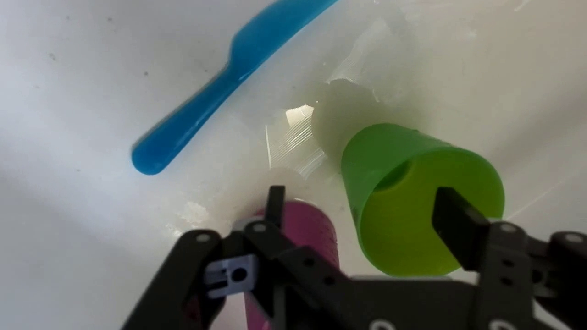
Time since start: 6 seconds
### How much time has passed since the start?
6 seconds

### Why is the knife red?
It isn't red; it's blue.

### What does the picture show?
A black gripper is over a pale, shiny surface holding a few colorful items, including a cup and a utensil.

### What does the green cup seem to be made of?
It seems to be made of plastic.

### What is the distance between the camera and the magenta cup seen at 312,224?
Approximately 9.4 inches

